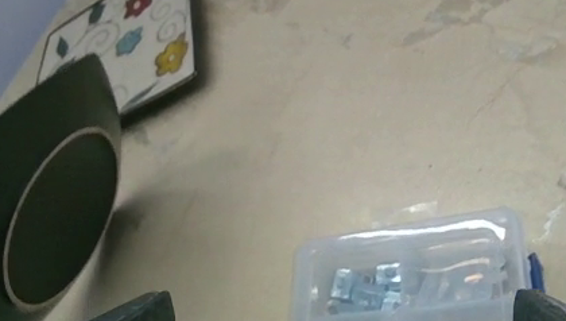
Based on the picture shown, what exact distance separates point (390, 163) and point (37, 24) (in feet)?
1.954

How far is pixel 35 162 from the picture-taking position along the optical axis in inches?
14.37

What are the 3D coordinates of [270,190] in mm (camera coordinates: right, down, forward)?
(-8, 23, 450)

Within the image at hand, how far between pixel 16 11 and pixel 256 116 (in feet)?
1.492

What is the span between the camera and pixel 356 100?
45.1 centimetres

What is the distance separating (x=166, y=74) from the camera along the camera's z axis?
0.578 metres

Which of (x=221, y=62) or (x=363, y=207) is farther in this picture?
(x=221, y=62)

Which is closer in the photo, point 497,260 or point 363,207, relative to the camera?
point 497,260

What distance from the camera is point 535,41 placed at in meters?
0.393

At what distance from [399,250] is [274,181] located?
5.40 inches

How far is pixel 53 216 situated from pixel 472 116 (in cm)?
28.4

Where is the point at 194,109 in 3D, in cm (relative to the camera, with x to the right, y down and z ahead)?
(-7.9, -4.6, 54.8)

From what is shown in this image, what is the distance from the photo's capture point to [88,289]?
1.636ft

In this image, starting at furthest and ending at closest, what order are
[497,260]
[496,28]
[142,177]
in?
[142,177]
[496,28]
[497,260]

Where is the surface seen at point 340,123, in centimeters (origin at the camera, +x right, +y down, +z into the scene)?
(4.5, -2.8, 44.8)

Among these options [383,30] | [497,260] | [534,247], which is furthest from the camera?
[383,30]

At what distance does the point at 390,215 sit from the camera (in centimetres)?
38.5

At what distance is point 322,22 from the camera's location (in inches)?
20.48

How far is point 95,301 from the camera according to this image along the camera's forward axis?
486 mm

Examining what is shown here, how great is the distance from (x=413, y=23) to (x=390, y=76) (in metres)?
0.052

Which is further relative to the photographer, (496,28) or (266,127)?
(266,127)

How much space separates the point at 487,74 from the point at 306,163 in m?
0.148

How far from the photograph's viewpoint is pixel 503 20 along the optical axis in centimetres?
41.6
